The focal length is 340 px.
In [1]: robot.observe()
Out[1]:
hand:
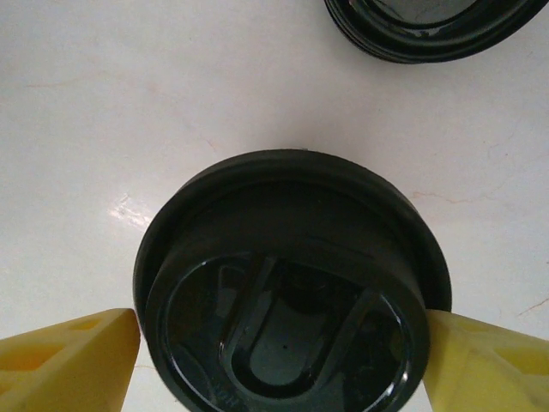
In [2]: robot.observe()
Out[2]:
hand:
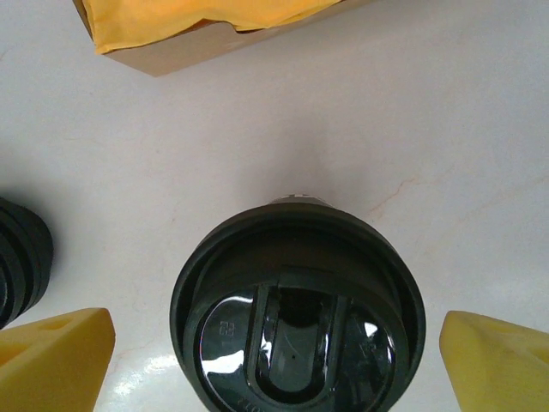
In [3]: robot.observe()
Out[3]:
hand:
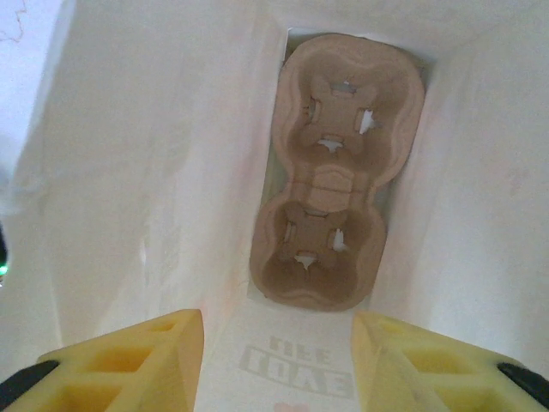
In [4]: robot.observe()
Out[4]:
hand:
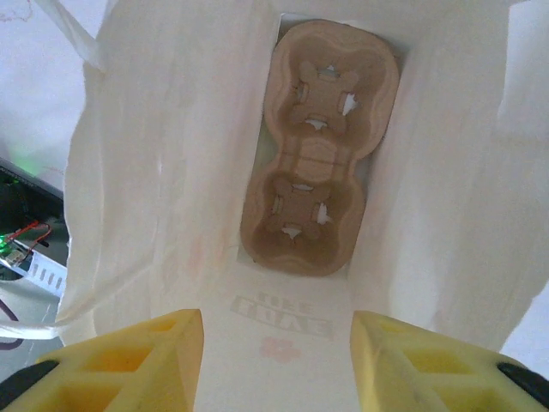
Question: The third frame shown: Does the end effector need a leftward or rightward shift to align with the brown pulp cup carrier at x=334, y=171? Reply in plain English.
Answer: For the brown pulp cup carrier at x=334, y=171, it's right.

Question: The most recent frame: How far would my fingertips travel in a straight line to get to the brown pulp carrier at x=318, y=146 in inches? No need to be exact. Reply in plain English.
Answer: I'd put it at 8 inches.

